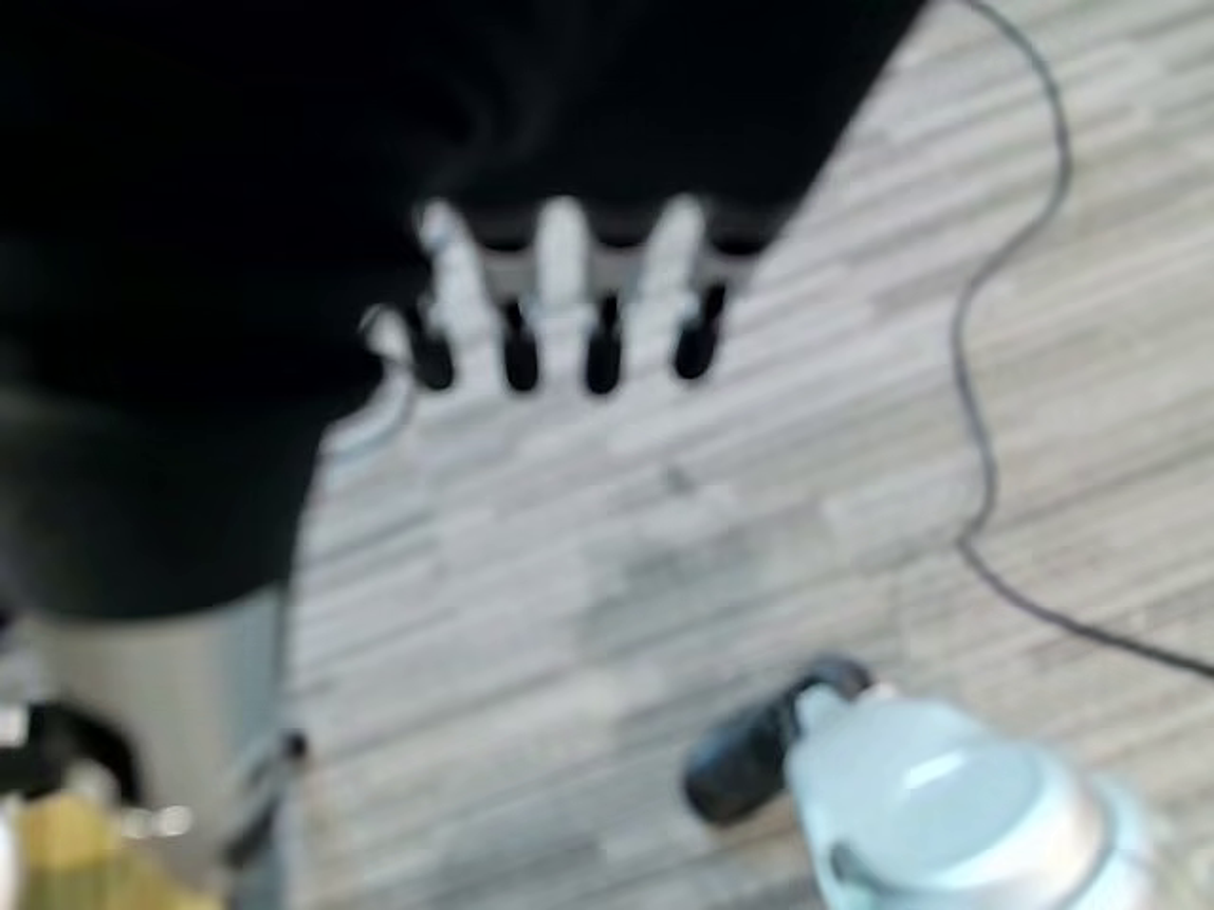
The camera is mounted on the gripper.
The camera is 59 cm above the floor.
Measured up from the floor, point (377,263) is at 54 cm.
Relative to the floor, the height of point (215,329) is 55 cm.
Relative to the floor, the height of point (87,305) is 56 cm.
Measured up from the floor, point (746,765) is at 3 cm.
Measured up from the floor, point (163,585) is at 53 cm.
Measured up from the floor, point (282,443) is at 53 cm.
